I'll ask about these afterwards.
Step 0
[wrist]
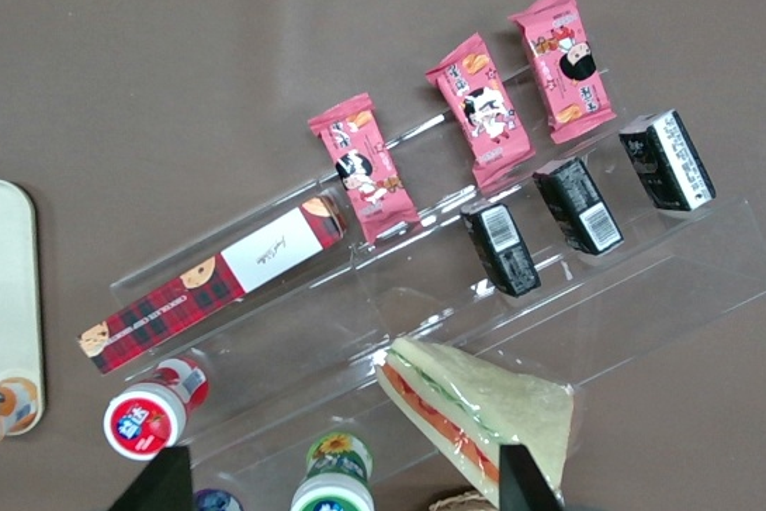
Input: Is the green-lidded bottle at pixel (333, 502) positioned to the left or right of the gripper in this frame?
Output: Left.
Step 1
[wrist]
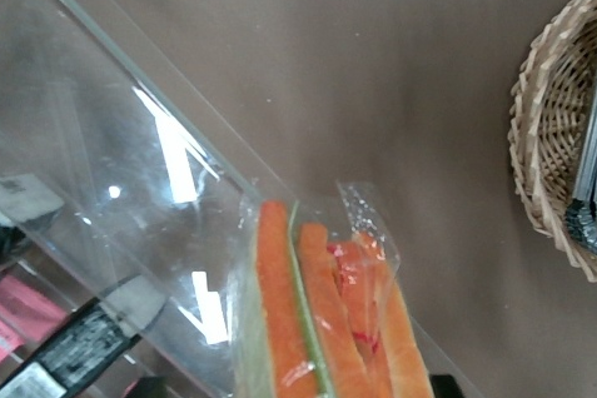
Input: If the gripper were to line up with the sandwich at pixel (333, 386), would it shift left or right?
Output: Right.
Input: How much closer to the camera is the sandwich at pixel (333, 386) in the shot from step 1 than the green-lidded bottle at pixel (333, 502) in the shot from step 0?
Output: 208mm.
